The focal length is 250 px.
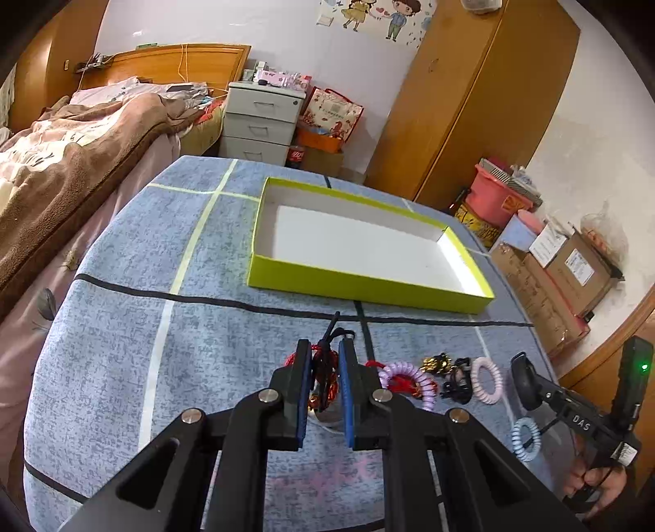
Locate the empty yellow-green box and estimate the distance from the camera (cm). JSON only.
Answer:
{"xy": [369, 282], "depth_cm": 20.6}

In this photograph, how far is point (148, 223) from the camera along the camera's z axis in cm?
20.7

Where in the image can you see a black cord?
(333, 323)

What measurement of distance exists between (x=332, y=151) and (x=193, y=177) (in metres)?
1.387

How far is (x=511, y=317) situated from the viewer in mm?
300

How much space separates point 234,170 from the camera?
0.335m

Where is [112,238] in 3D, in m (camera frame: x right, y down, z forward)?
(-0.203, -0.042, 0.177)

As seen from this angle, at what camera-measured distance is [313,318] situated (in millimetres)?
197

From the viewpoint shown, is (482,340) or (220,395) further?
(482,340)

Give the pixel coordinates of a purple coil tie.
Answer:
[405, 370]

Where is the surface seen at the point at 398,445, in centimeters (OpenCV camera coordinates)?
(1.9, 4.1, 5.2)

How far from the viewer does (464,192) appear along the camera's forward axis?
101.6cm

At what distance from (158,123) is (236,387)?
767 mm

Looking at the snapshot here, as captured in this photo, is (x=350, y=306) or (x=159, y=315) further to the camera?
(x=350, y=306)

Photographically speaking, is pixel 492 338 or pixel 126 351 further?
pixel 492 338

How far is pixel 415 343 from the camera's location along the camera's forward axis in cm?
21.0

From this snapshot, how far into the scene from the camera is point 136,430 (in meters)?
0.095

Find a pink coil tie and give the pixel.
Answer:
(486, 381)

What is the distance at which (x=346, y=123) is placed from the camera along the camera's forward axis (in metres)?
1.376

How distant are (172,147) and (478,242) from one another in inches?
36.98

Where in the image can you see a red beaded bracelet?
[317, 370]

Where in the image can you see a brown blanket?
[62, 164]

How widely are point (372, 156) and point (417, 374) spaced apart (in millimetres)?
1833
